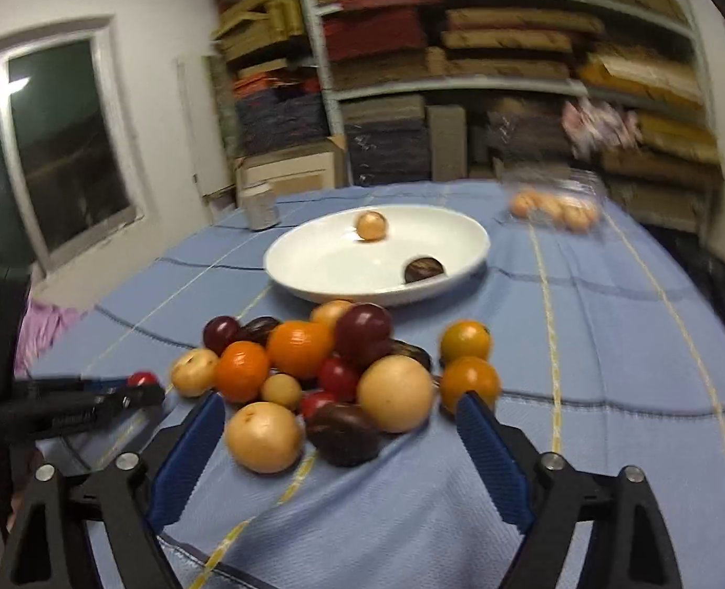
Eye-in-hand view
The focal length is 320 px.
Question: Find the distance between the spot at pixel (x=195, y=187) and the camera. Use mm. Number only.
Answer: 1456

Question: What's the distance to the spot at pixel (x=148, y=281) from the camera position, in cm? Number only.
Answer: 46.7

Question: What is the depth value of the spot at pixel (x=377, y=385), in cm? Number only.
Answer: 18.0

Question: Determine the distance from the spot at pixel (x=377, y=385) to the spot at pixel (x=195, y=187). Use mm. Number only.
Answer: 1663

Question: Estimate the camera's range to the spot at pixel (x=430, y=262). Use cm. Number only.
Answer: 30.6

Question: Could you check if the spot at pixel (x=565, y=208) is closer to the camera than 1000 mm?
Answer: Yep.

